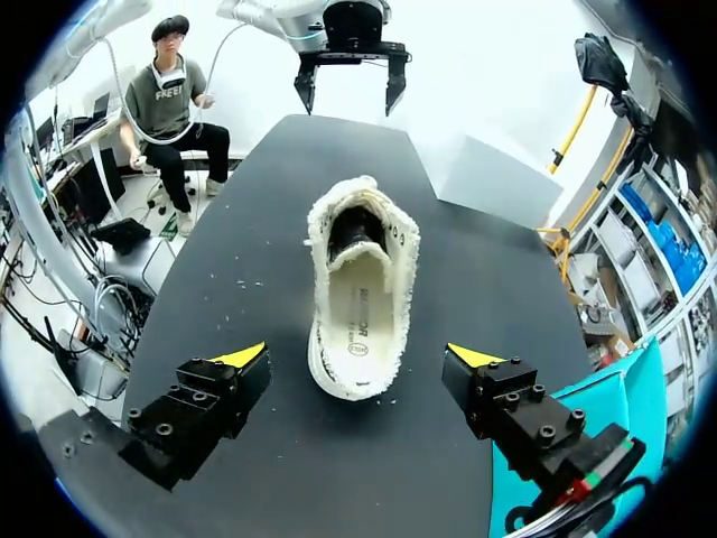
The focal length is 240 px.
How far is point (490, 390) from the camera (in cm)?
6.2
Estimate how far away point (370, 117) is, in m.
1.341
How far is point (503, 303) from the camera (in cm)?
29.1
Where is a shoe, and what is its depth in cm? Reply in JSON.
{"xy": [361, 280], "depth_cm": 23.4}
